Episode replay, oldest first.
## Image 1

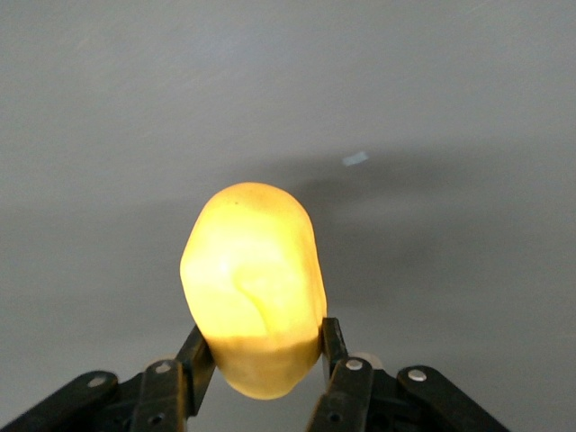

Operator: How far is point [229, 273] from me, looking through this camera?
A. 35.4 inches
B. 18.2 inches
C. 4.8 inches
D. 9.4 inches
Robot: C.
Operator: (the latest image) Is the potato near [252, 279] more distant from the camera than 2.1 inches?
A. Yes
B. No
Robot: A.
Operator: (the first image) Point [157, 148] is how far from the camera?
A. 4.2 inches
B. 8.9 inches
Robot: B.
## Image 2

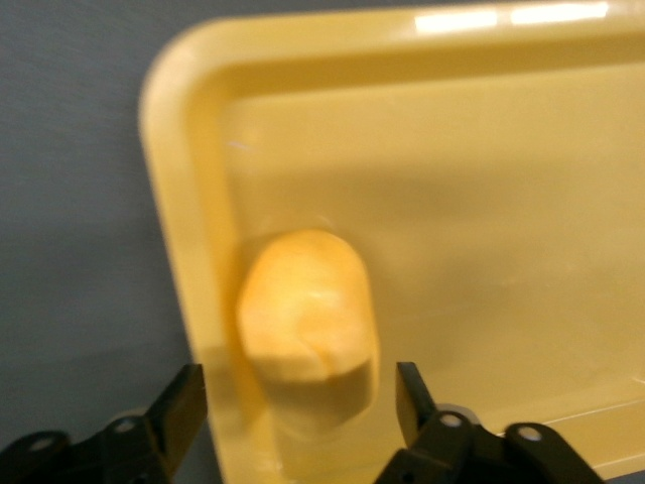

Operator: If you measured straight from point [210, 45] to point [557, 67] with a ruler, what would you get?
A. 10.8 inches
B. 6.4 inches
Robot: B.
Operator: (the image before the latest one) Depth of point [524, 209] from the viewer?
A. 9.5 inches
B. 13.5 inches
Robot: A.
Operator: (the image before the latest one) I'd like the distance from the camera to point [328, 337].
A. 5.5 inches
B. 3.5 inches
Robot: A.
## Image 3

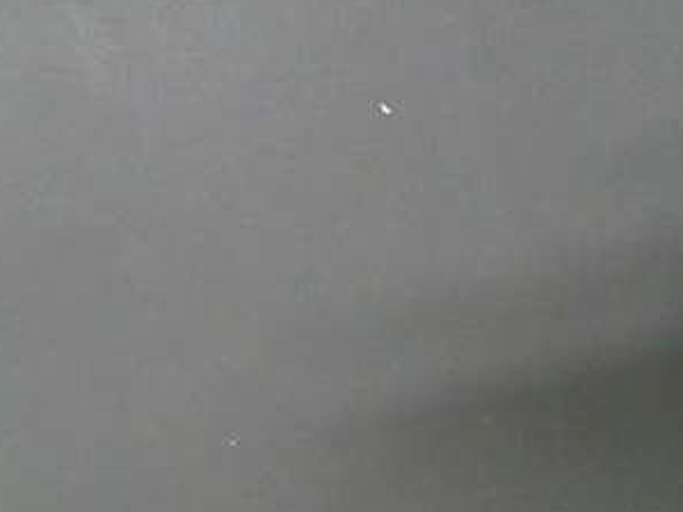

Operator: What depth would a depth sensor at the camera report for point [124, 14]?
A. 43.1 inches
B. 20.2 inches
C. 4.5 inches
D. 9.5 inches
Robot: B.
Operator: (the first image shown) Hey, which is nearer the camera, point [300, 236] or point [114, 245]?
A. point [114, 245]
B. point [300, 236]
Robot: B.
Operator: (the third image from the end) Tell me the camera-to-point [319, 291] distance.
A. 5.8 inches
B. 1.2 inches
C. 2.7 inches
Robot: A.
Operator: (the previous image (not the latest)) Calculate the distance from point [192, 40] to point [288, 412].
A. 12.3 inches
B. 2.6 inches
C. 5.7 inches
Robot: C.
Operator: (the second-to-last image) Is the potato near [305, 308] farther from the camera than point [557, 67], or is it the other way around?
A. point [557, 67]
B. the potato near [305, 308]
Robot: A.
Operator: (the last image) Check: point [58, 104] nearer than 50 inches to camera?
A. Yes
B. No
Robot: A.
